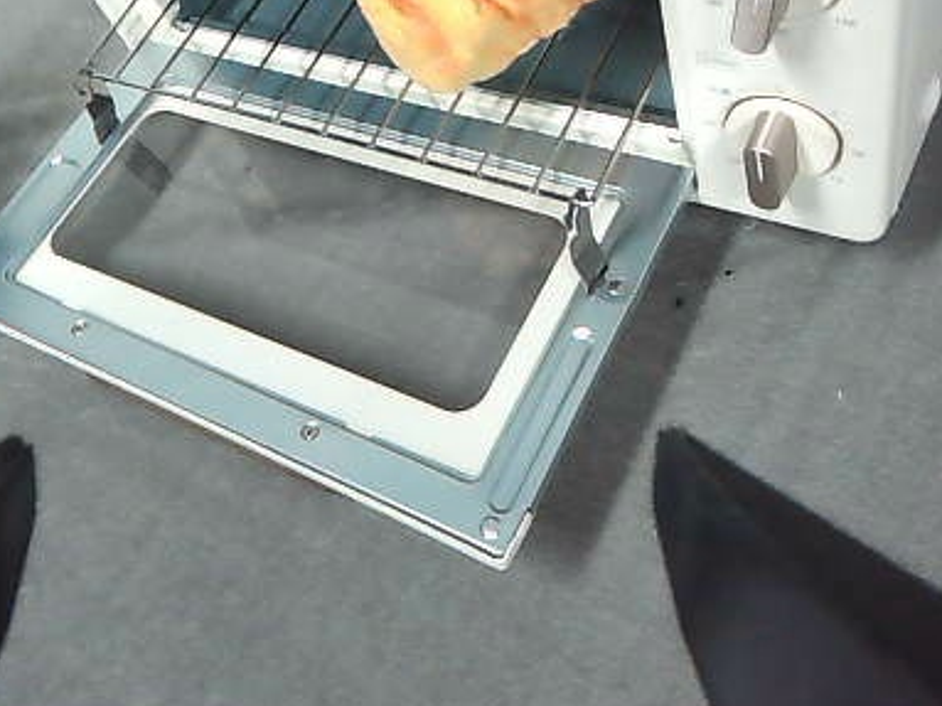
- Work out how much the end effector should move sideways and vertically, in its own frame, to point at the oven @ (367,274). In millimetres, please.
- right: 11 millimetres; down: 131 millimetres
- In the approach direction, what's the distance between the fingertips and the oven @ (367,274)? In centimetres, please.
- 33.3 centimetres
